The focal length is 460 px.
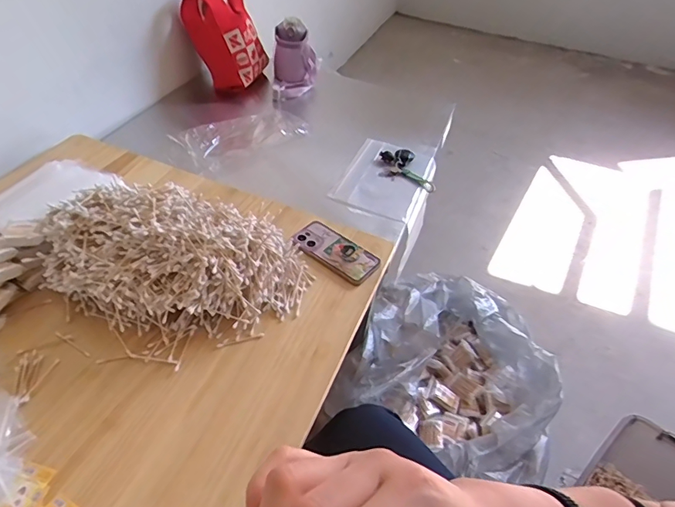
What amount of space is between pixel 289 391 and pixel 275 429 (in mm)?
58

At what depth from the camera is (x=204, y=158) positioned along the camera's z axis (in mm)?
1143

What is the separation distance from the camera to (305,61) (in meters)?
1.479

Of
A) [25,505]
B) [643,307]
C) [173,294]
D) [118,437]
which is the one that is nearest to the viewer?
[25,505]

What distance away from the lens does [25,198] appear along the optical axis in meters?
0.937

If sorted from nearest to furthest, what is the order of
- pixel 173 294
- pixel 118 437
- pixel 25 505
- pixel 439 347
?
1. pixel 25 505
2. pixel 118 437
3. pixel 173 294
4. pixel 439 347

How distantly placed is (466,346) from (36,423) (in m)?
1.011

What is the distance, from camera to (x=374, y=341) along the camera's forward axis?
1.145 m

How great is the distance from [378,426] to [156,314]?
0.352 meters

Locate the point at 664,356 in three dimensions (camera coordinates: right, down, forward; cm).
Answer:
(99.2, 31.3, 139.4)

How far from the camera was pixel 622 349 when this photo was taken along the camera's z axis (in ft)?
4.569

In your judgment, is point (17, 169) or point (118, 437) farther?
point (17, 169)

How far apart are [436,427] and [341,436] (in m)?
0.510

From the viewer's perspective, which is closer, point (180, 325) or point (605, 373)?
point (180, 325)

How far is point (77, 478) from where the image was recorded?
21.58 inches

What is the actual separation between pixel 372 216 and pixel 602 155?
2081 millimetres

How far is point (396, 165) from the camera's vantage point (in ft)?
3.942

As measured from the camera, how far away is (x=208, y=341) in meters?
0.692

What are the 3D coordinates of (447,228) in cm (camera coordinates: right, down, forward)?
(42.5, -9.7, 177.3)

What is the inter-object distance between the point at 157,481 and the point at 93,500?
70 millimetres

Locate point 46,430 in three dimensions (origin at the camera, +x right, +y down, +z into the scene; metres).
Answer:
(-0.366, 0.223, 0.578)

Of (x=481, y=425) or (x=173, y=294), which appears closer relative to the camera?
(x=173, y=294)

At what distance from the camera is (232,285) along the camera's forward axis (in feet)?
2.260
